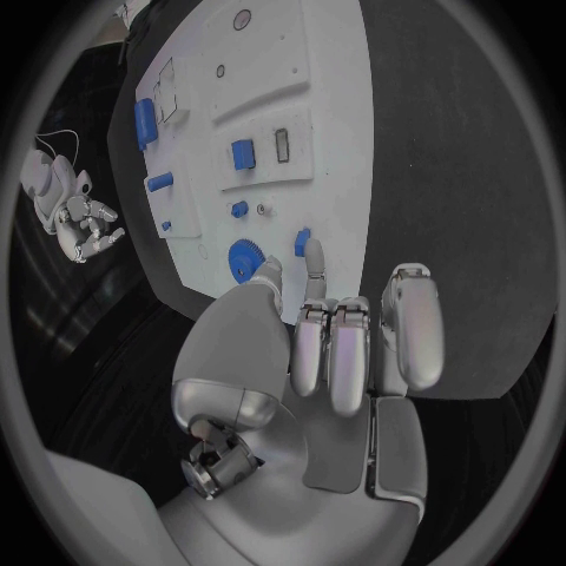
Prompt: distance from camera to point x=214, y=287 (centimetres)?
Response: Estimated at 30.0 cm.

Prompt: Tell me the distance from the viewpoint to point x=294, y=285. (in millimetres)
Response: It's 205 mm away.

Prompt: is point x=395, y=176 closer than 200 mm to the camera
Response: Yes

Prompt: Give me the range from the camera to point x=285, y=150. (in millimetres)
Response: Looks like 124 mm.

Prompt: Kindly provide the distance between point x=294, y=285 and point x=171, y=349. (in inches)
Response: Just about 53.2 in.

